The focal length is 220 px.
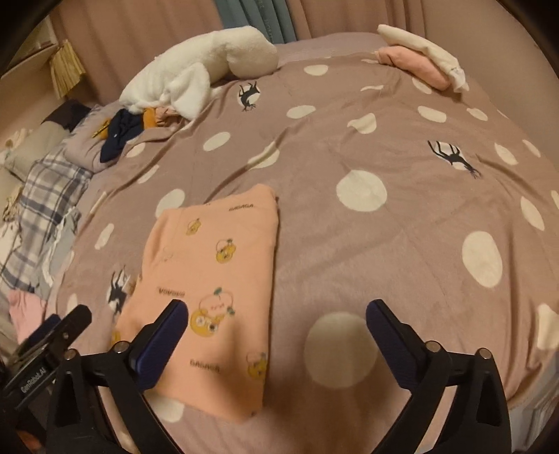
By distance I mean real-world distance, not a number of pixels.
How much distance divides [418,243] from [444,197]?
9.0 cm

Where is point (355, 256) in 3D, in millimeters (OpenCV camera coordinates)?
(78, 17, 210)

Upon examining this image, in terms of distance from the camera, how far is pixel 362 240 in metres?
0.218

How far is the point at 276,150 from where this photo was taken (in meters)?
0.346

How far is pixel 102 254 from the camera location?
0.329 metres

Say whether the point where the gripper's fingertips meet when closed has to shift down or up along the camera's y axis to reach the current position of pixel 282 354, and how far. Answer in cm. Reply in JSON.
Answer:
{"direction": "down", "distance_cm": 6.5}

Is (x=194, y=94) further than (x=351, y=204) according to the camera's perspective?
Yes

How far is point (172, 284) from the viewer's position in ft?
0.688

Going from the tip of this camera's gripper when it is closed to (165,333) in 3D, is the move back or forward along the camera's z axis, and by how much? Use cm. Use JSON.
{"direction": "back", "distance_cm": 4.8}

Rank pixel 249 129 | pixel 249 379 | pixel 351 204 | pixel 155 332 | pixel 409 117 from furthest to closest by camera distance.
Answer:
pixel 249 129
pixel 409 117
pixel 351 204
pixel 249 379
pixel 155 332

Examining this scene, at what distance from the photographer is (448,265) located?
0.175 m

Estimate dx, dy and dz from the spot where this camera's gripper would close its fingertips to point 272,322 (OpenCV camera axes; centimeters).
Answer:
(-0.7, 4.0, 6.2)

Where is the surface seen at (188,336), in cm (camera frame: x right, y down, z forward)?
(-8.5, 9.0, 17.6)

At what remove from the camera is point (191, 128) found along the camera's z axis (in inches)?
18.89

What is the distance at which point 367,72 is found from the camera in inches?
15.97

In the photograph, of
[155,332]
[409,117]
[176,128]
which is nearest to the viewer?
[155,332]

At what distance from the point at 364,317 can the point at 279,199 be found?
0.579 ft

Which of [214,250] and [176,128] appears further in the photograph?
[176,128]

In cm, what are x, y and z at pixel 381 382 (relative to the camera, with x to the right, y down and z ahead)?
(8.7, 12.1, 13.9)

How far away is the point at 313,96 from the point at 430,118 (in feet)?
0.891

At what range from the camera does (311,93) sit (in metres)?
0.428

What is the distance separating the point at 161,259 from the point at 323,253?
0.186 meters

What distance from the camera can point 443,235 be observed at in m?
0.193

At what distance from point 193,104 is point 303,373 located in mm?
624

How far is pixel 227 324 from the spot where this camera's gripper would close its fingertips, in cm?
7.4

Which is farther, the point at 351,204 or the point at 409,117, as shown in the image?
the point at 409,117

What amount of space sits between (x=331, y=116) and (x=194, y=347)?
1.400 ft
